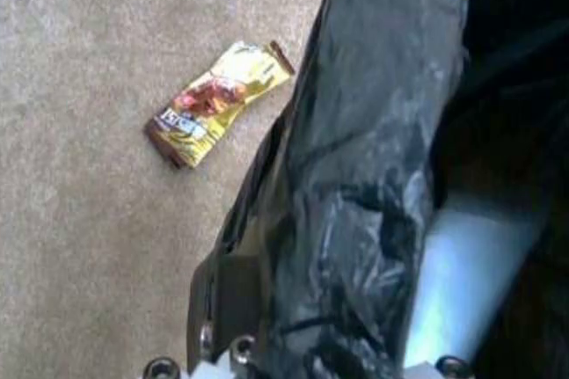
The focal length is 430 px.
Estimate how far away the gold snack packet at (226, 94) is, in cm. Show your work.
True size ≈ 19.6 cm
Edge pixels: (162, 152), (279, 47)
Size in the image = √((279 - 162)² + (152 - 47)²) = 157 px
Distance from the camera = focal length × true size / size in the image = 430 × 19.6 / 157 = 53.7 cm
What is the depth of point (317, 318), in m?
0.073
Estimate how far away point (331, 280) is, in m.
0.073
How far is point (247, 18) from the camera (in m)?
0.611
